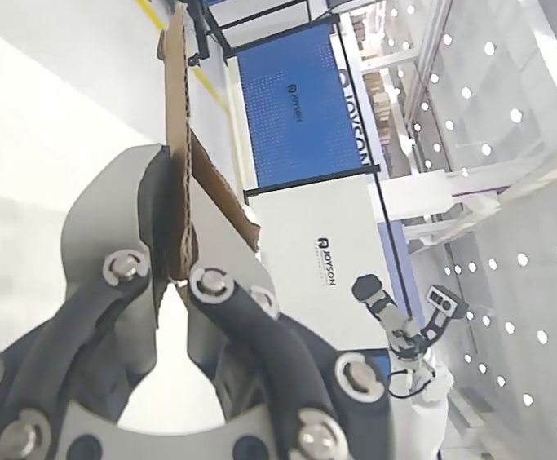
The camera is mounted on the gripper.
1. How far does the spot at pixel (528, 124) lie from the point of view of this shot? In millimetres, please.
It's 5388 millimetres away.
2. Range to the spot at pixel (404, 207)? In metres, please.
Roughly 5.084 metres from the viewpoint.
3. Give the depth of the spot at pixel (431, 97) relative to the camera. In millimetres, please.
Approximately 6288 millimetres.
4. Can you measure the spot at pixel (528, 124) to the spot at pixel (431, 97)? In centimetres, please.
135.3 centimetres
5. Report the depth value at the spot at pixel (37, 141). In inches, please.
The spot at pixel (37, 141) sits about 11.3 inches away.
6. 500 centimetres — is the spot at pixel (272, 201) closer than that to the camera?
yes
